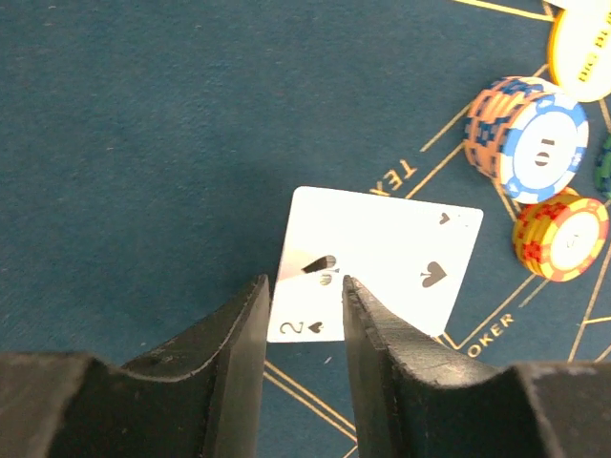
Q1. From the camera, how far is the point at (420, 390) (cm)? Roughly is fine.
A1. 5 cm

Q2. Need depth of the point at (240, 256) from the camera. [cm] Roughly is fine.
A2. 15 cm

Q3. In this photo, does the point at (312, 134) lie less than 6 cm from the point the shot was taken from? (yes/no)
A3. no

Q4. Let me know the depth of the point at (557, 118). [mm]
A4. 146 mm

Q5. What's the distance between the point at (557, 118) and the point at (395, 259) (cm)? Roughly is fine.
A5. 8 cm

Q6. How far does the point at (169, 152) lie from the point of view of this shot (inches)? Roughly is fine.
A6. 5 in

